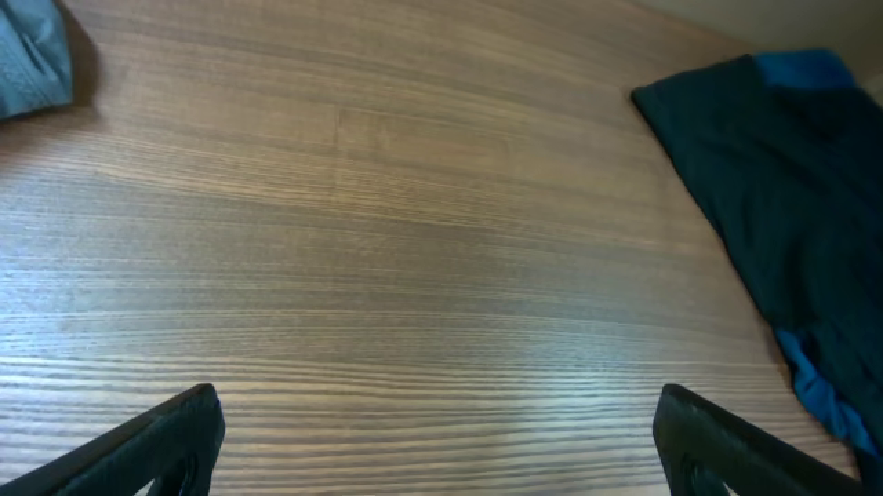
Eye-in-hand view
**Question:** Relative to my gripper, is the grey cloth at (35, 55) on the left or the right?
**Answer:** left

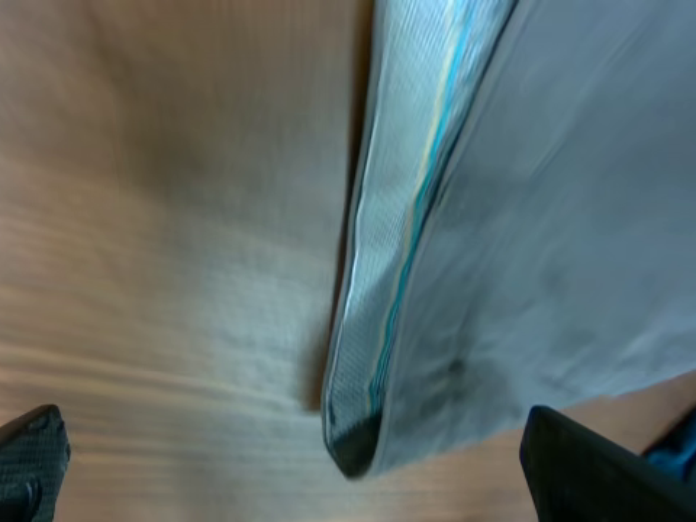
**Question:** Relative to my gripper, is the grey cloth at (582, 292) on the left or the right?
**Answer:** right

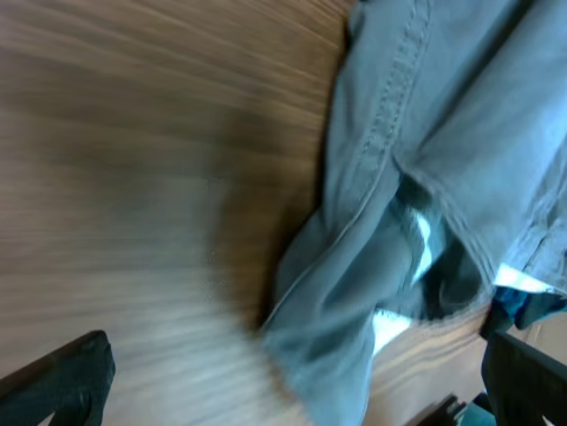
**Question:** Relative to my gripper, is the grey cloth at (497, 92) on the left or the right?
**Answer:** right

